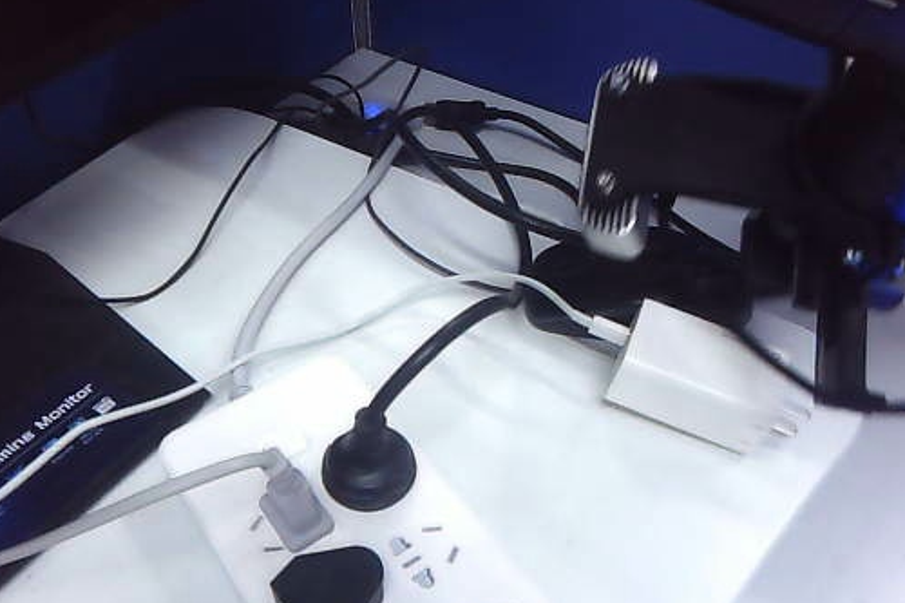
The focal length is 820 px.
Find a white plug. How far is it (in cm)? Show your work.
Pixel: (688, 375)
Endpoints: (624, 348), (804, 420)
Span in pixels = √((804 − 624)² + (420 − 348)²) = 194 px
Actual span ≈ 7.9 cm
Depth = focal length × actual span / span in pixels = 820 × 7.9 / 194 = 33.4 cm
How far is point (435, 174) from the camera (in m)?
0.519
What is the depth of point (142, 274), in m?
0.468
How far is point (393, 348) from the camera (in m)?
0.423
